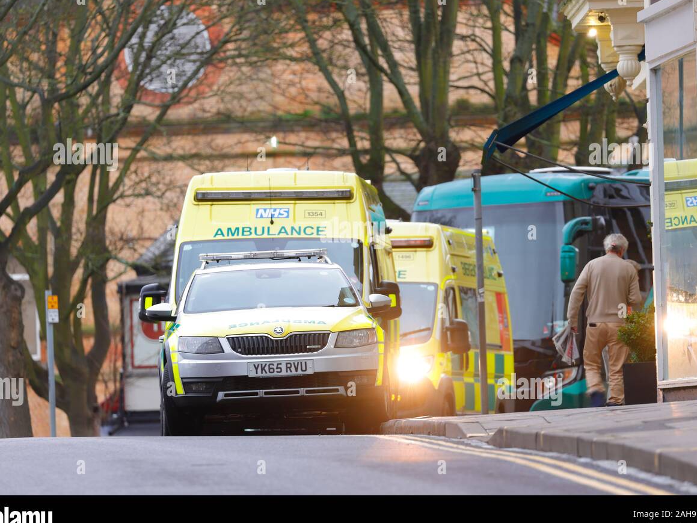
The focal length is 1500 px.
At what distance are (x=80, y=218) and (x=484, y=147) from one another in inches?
649

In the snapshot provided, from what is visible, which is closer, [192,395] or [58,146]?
[192,395]

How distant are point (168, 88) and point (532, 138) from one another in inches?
296

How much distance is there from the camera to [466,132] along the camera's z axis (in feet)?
128

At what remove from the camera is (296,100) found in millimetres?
33221

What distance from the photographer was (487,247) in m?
22.0

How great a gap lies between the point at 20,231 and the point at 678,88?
1182cm

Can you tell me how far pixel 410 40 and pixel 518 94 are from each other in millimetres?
5160

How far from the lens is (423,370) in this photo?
18639mm

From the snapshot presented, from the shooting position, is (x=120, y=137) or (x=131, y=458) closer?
(x=131, y=458)

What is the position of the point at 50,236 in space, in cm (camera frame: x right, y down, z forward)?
(-702, -59, 3542)

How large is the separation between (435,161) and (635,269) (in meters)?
11.4

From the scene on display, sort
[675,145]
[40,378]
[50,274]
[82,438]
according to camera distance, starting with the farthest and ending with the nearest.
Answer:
[50,274], [40,378], [675,145], [82,438]

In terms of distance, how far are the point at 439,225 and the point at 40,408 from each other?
17599 mm

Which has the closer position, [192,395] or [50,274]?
[192,395]

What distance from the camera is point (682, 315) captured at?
50.1 feet

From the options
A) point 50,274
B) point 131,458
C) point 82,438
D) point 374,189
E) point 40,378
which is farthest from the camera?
point 50,274

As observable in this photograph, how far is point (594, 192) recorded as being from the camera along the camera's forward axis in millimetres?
22803

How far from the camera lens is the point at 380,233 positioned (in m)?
17.8

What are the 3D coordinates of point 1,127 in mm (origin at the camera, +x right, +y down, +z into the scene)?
(-6238, -2400, 27063)

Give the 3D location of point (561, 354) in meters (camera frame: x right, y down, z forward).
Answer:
(3.01, 1.32, 21.27)

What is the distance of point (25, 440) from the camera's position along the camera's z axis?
1361cm

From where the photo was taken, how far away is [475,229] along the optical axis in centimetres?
2145
